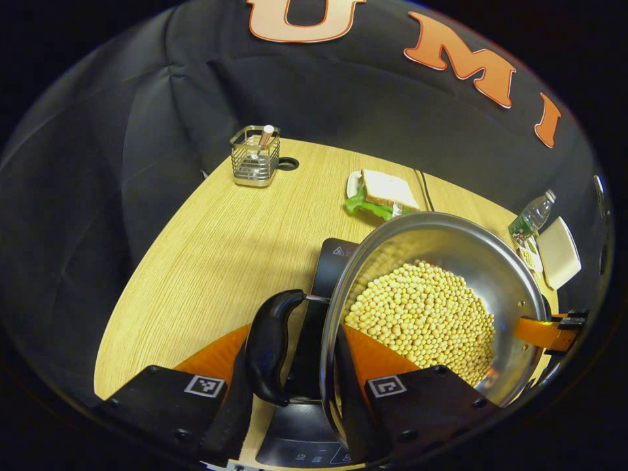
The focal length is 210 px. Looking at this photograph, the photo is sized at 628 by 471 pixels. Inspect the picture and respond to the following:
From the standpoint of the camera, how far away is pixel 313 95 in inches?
15.55

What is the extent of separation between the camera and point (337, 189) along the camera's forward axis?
16.61 inches

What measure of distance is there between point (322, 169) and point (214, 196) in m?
0.249

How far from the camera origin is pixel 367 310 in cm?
17.8

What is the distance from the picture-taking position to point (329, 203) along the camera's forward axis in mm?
390

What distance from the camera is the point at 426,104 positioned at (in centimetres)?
33.9

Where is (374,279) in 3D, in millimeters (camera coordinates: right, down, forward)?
(62, 50, 201)

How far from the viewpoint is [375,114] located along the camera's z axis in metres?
0.409

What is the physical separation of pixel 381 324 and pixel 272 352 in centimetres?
11.2

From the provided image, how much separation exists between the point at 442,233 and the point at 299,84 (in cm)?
46.8

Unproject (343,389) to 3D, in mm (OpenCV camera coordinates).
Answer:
(16, 81, 71)

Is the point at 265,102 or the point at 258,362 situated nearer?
the point at 258,362

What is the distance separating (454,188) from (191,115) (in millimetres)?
863

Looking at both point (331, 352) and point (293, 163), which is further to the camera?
point (293, 163)

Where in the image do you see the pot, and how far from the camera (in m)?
[432,308], 0.189 m

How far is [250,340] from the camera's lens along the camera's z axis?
0.106 m

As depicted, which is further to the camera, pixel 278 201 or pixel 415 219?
pixel 278 201

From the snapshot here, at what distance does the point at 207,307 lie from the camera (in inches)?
9.07
